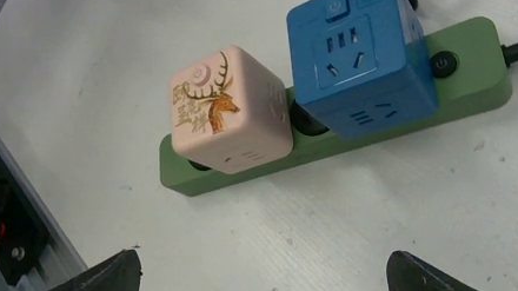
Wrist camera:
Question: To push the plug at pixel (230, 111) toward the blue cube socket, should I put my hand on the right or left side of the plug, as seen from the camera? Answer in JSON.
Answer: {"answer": "left"}

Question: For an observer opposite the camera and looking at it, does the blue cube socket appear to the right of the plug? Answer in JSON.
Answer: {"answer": "no"}

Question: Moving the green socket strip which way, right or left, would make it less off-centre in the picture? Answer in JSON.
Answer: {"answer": "left"}

